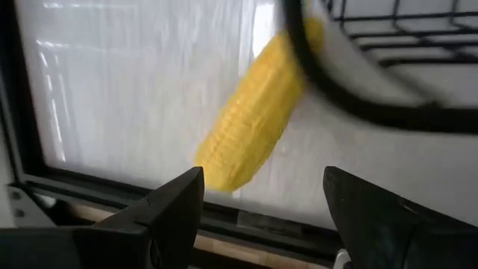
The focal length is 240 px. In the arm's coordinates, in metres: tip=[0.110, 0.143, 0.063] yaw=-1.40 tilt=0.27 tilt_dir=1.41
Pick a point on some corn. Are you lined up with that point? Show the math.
Corn: pixel (254, 112)
Spot straight below the gripper: (279, 140)
Error right in the picture: about -0.011 m
Error up in the picture: about 0.025 m
Picture right, in the arm's axes = (cos(yaw), sin(yaw)) = (cos(-1.40), sin(-1.40)) = (0.170, -0.985)
Picture up, in the arm's axes = (-sin(yaw), cos(yaw)) = (0.985, 0.170)
Move = error right * picture right + error up * picture up = -0.011 * (0.170, -0.985) + 0.025 * (0.985, 0.170) = (0.023, 0.015) m
Goal = tip + move = (0.110, 0.143) + (0.023, 0.015) = (0.133, 0.158) m
Length of the move = sqrt(0.023^2 + 0.015^2) = 0.027 m
Lined up (within 0.02 m)? 0.027 >= 0.02, so no
